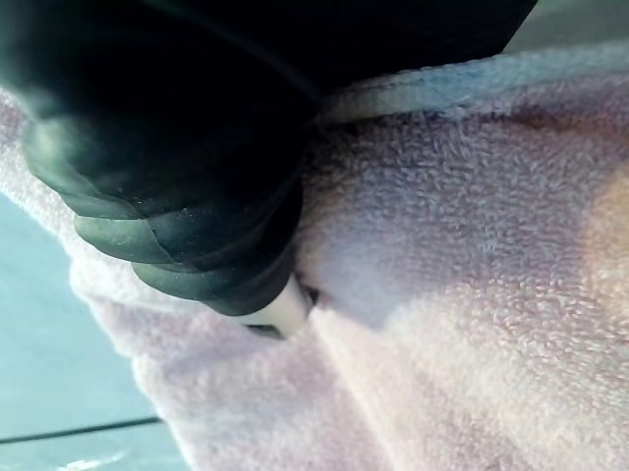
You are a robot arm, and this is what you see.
Estimate the camera's range to the point at (59,74).
The camera is separated from the point at (59,74) by 1.7 inches.
Tell me the distance from the camera to the point at (316,90).
The distance from the camera to the point at (316,90) comes out to 2.6 inches.
Is the point at (479,33) or is the point at (596,19) the farther one from the camera?
Out of the point at (479,33) and the point at (596,19), the one further from the camera is the point at (596,19).
